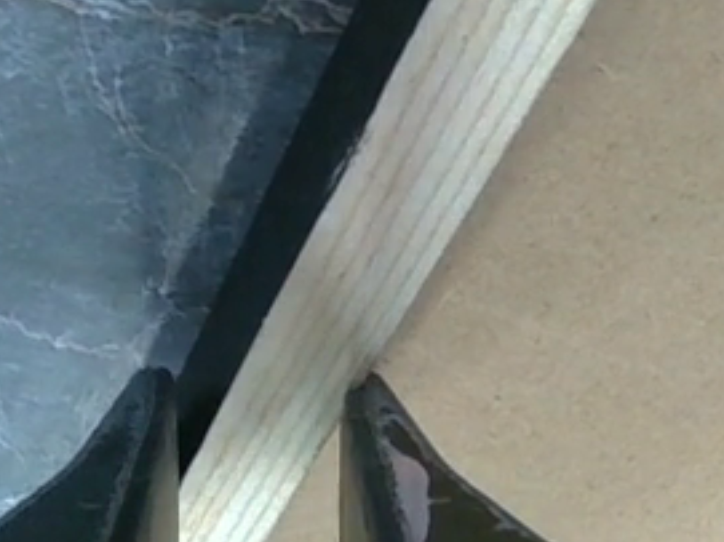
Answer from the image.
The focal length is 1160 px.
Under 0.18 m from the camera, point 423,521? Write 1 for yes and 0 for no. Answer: 1
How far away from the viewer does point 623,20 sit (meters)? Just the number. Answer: 0.134
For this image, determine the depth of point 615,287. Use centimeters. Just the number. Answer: 15.9
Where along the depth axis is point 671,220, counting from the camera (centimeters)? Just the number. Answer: 15.3
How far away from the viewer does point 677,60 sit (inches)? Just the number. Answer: 5.4
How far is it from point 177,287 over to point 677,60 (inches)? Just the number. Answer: 2.7
